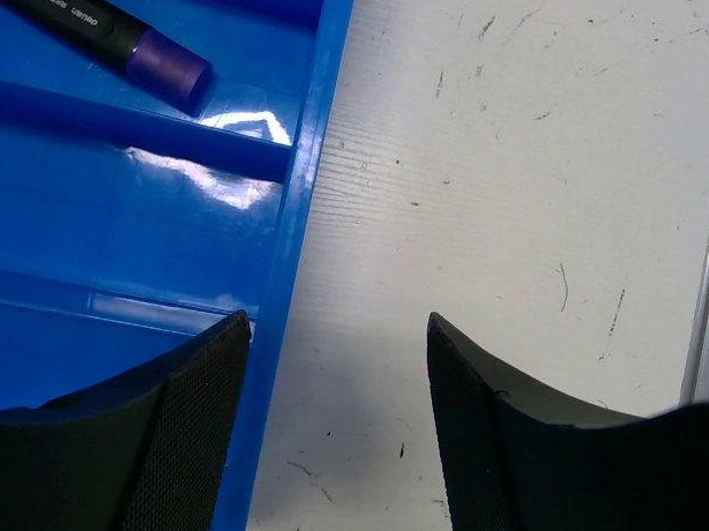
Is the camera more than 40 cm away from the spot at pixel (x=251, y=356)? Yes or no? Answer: no
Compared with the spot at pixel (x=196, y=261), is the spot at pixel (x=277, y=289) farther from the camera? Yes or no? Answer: no
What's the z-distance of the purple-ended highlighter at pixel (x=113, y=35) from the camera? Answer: Close to 21.0 cm.
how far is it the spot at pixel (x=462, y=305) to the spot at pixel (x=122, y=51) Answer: Just about 21.5 cm.
